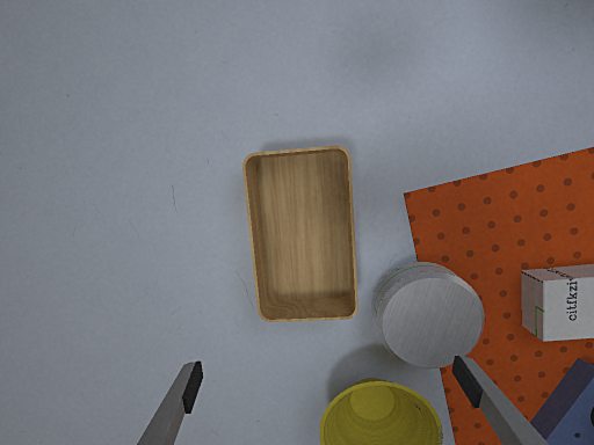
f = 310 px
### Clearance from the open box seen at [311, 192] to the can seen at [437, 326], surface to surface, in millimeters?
17

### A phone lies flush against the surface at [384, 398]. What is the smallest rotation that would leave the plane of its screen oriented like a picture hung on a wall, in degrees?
90

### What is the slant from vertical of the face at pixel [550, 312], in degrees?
89

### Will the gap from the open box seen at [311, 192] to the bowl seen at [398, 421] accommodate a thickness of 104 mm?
no

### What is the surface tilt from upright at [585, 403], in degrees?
90

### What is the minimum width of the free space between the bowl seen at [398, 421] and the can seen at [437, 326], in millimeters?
16

